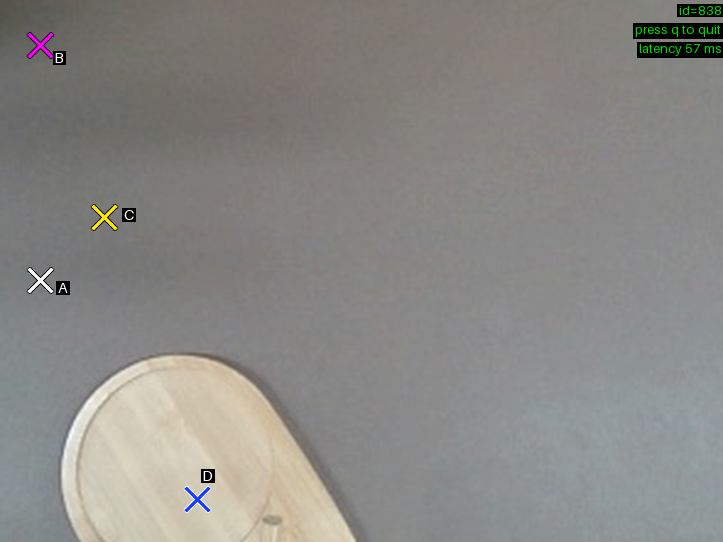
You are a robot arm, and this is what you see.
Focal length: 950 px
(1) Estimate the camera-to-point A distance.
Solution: 62.1cm
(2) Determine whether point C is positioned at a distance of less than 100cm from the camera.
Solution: yes
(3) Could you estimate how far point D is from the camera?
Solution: 59.2cm
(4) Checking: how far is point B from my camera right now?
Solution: 63.8cm
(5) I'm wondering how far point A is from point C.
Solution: 5.6cm
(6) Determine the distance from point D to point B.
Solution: 31.5cm
